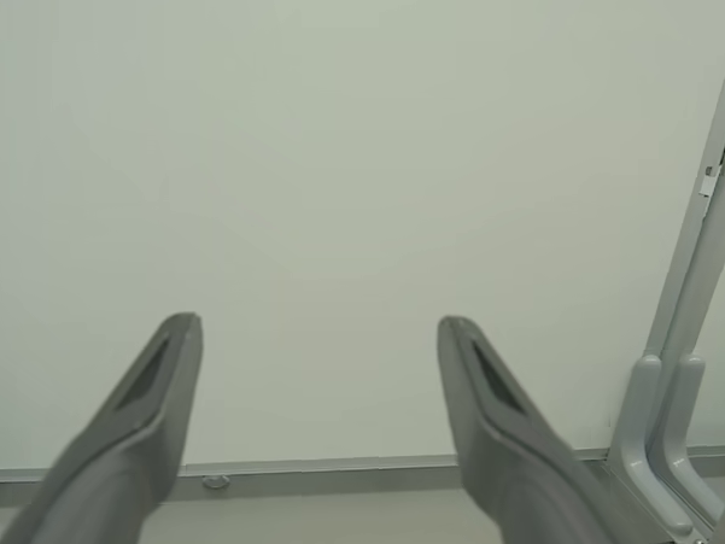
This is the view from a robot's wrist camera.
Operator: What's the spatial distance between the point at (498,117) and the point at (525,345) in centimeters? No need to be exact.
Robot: Taking depth into account, the point at (498,117) and the point at (525,345) are 29 centimetres apart.
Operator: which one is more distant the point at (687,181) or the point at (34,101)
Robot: As for the point at (687,181) and the point at (34,101), the farther away is the point at (687,181).
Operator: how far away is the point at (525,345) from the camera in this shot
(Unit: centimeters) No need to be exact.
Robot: The z-distance from the camera to the point at (525,345) is 77 centimetres.
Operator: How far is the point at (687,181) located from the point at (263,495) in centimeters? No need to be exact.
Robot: The distance of the point at (687,181) from the point at (263,495) is about 66 centimetres.
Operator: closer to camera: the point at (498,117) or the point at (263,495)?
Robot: Of the two, the point at (498,117) and the point at (263,495), the one nearest the camera is the point at (498,117).
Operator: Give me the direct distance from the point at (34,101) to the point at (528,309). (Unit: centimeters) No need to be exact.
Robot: The straight-line distance between the point at (34,101) and the point at (528,309) is 60 centimetres.
